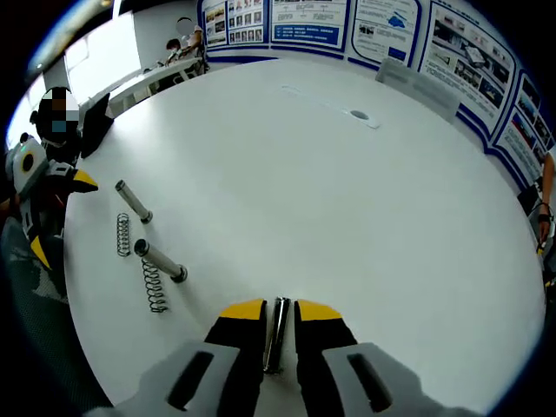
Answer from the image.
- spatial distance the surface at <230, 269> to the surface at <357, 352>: 4.5 inches.
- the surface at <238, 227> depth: 6.4 inches.
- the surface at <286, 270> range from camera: 5.6 inches.
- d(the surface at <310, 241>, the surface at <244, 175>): 4.1 inches.
